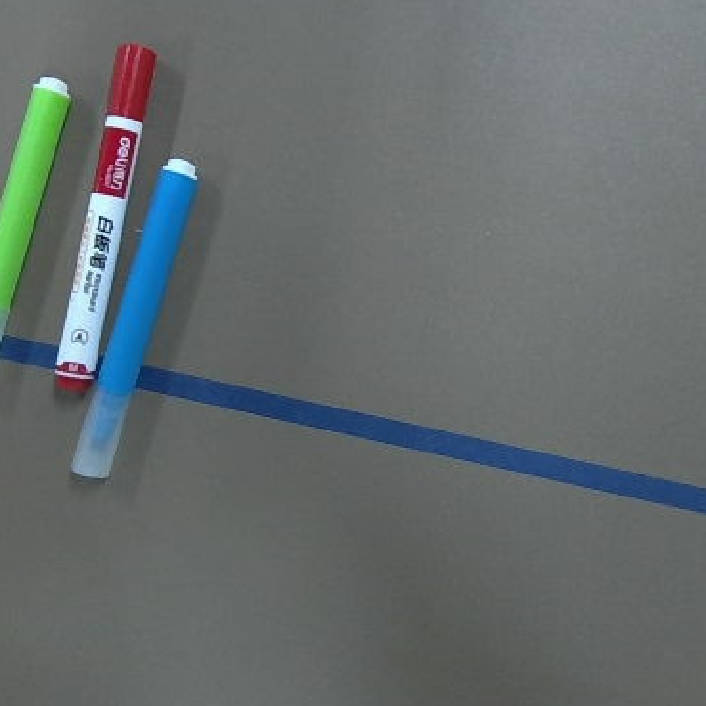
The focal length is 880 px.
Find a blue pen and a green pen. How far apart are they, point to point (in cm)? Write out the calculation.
Blue pen: at (176, 180), depth: about 36.0 cm
Green pen: at (48, 98), depth: about 36.7 cm
Difference across the image: about 6.5 cm
Depth difference = 36.7 - 36.0 = 0.7 cm
Total distance = sqrt(difference across the image^2 + depth difference^2) = sqrt(6.5^2 + 0.7^2) = 6.5 cm
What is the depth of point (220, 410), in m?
0.366
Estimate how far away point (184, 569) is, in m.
0.362
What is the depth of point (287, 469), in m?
0.363
